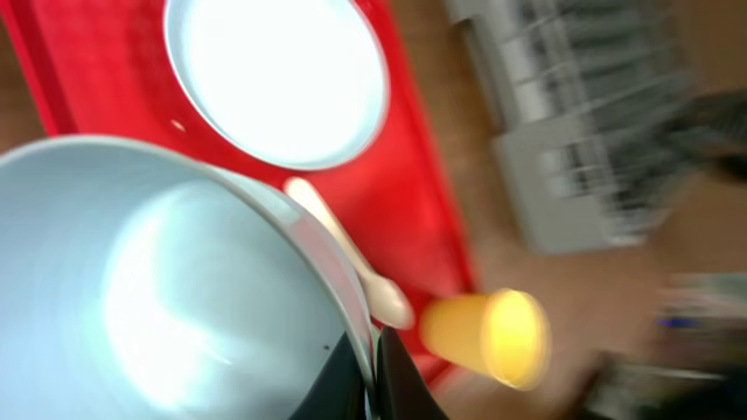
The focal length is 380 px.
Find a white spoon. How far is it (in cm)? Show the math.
Pixel: (390, 307)
Opposite edges: (293, 178), (406, 328)
Size in pixels = √((406 − 293)² + (328 − 178)²) = 188 px
Actual size ≈ 16.2 cm
Depth = focal length × actual size / size in pixels = 380 × 16.2 / 188 = 32.7 cm
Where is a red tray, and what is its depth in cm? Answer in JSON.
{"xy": [86, 41], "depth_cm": 23.7}
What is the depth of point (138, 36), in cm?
25.4
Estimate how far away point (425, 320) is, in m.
0.357
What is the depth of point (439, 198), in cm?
38.8
